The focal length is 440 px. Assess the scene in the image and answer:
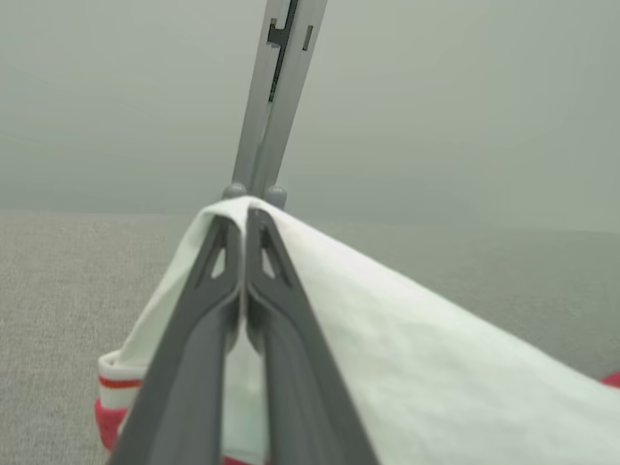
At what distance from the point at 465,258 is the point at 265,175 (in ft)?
1.144

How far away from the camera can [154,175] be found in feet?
2.109

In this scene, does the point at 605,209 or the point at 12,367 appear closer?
the point at 12,367

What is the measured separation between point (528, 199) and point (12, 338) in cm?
92.1

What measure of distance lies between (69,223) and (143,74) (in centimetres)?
29.1

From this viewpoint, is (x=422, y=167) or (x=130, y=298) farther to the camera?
(x=422, y=167)

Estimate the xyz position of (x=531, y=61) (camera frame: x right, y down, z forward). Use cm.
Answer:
(34.0, -26.9, 72.6)

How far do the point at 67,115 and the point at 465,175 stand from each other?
0.676 m

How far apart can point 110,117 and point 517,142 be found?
68.7 cm

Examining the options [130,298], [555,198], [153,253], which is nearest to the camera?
[130,298]

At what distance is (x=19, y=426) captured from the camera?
0.199 metres

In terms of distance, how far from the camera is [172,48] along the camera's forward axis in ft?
1.763

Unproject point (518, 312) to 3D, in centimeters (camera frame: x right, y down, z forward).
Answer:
(17.2, 6.6, 40.8)

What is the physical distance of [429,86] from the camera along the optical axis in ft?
2.288

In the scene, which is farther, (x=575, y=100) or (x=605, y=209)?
(x=605, y=209)

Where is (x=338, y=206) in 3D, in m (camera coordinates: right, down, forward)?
(0.049, -0.047, 0.792)

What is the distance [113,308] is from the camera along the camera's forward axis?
27.4 cm

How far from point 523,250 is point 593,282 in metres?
0.068

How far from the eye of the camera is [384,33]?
0.620m

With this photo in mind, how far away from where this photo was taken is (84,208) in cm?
63.6

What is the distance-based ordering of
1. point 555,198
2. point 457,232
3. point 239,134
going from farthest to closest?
point 555,198 → point 239,134 → point 457,232

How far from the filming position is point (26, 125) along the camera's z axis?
20.93 inches

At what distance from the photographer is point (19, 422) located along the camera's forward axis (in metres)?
0.200
